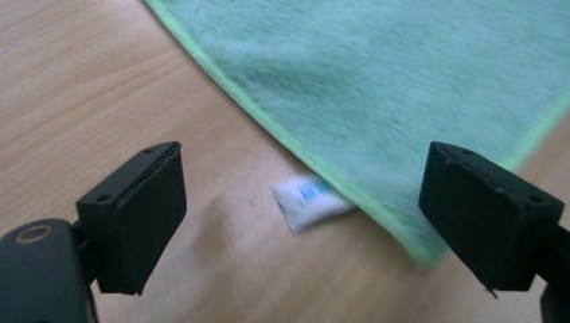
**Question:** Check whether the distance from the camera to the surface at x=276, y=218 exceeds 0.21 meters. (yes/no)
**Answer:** no

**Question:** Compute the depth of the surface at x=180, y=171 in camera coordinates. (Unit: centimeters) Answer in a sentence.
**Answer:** The surface at x=180, y=171 has a depth from the camera of 9.4 centimeters.

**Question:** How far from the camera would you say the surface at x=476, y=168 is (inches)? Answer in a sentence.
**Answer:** From where the picture was taken, the surface at x=476, y=168 is about 3.0 inches away.

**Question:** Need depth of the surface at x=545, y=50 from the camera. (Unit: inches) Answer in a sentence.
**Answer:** From the lens, the surface at x=545, y=50 is about 6.0 inches away.

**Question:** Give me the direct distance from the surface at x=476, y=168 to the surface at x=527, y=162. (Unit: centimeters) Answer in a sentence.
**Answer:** The direct distance between the surface at x=476, y=168 and the surface at x=527, y=162 works out to 7.5 centimeters.

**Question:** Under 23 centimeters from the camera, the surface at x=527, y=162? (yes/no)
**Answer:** yes

